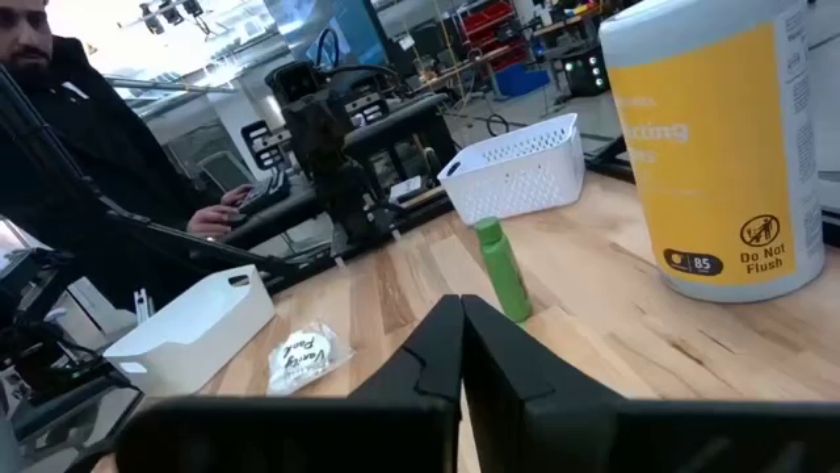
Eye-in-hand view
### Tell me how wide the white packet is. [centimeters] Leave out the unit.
8.5

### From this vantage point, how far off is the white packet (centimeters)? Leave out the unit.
45.3

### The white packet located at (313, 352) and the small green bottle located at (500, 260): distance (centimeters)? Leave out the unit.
22.7

